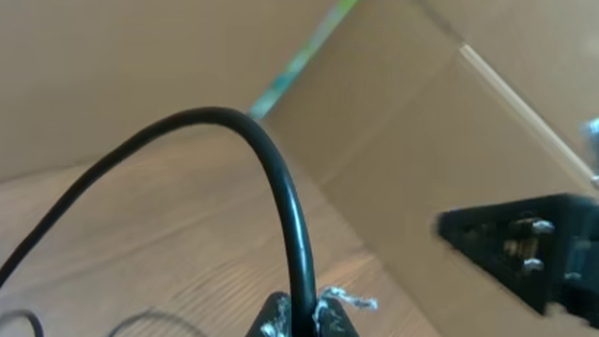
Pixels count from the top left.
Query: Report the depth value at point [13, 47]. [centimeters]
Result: 49.8 centimeters.
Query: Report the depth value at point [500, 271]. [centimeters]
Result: 26.8 centimeters.
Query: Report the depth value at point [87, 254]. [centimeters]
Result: 67.1 centimeters.
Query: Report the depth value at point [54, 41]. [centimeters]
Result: 52.9 centimeters.
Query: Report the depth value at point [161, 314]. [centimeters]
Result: 68.0 centimeters.
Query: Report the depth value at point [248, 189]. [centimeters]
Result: 94.8 centimeters.
